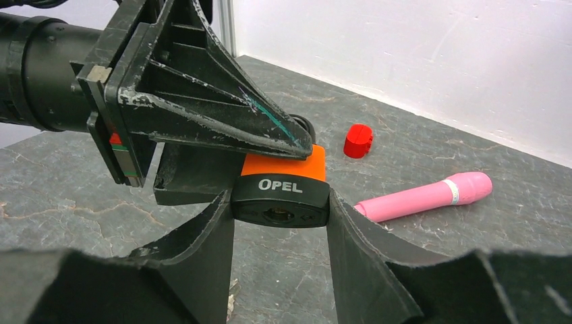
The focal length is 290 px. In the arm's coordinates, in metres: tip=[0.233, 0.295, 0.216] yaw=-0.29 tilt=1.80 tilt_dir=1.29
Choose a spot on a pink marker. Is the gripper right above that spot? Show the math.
Pink marker: pixel (465, 187)
Spot straight below the gripper: (282, 196)
Gap right in the image ≈ 0.259 m
Gap up in the image ≈ 0.190 m
Image right, in the arm's axes = (cos(yaw), sin(yaw)) = (cos(-0.29), sin(-0.29)) = (0.958, -0.286)
Image up, in the arm's axes = (-sin(yaw), cos(yaw)) = (0.286, 0.958)
Move = gap right × image right + gap up × image up = 0.259 × (0.958, -0.286) + 0.190 × (0.286, 0.958) = (0.302, 0.108) m
New position = tip + move = (0.233, 0.295) + (0.302, 0.108) = (0.535, 0.403) m
Distance to move = √(0.302² + 0.108²) = 0.321 m
Lined up (within 0.02 m)? 0.321 ≥ 0.02, so no
